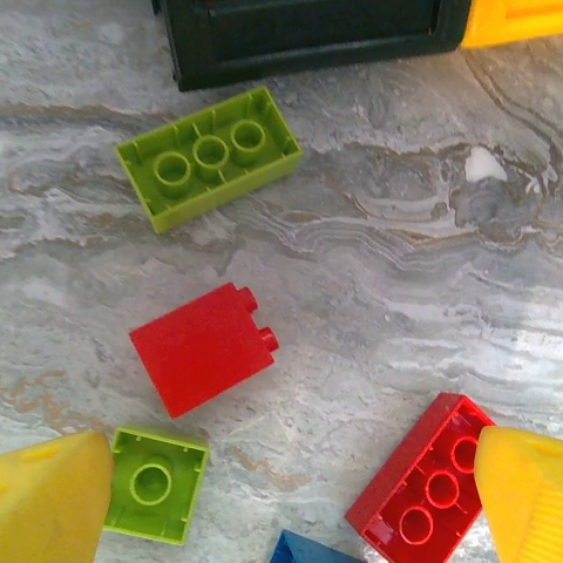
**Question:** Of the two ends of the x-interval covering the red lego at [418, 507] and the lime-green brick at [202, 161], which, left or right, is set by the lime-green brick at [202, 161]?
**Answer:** left

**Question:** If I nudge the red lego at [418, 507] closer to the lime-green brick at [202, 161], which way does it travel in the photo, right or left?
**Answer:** left

